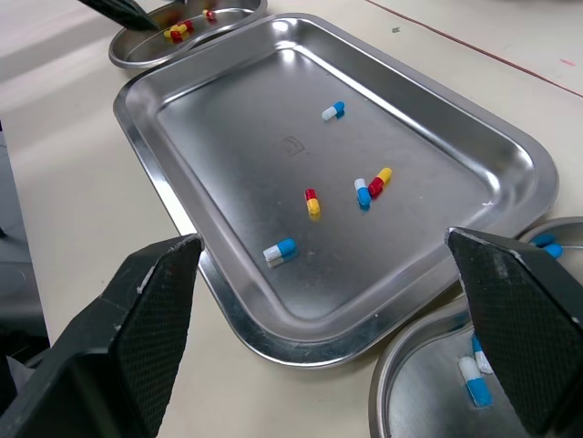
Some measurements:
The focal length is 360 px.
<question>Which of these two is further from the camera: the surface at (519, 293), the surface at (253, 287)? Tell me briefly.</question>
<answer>Looks like the surface at (253, 287).</answer>
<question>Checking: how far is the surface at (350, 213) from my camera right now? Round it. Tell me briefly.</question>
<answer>I'd say 23 cm.</answer>
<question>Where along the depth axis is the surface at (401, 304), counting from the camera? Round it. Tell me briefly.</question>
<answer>Roughly 17 cm from the viewpoint.</answer>
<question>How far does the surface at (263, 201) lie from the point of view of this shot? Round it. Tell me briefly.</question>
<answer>The surface at (263, 201) sits about 25 cm away.</answer>
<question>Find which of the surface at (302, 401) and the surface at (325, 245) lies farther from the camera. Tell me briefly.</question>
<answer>I'd go with the surface at (325, 245).</answer>
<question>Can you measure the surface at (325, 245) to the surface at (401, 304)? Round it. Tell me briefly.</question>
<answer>Close to 6 cm.</answer>
